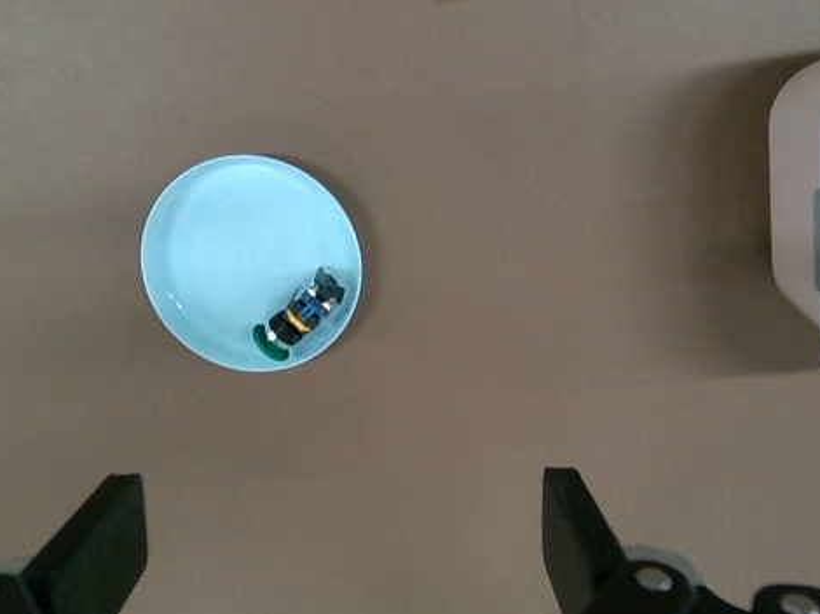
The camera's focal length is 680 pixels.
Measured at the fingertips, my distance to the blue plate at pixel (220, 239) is 16.9 inches.
